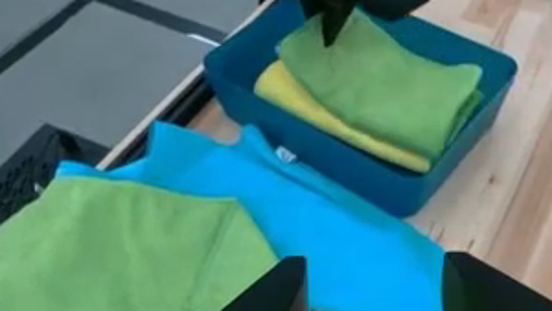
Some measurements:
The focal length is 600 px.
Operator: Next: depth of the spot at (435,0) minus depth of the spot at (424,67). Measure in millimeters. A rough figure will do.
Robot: 154mm more distance.
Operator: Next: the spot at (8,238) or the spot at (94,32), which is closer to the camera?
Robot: The spot at (8,238) is closest.
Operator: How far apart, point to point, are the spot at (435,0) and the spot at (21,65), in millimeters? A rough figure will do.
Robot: About 1712mm.
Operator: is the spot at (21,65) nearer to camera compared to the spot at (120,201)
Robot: no
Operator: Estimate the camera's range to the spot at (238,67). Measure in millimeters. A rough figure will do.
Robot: It's roughly 619mm from the lens.
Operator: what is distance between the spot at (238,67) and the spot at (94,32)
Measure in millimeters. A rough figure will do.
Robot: I get 1678mm.
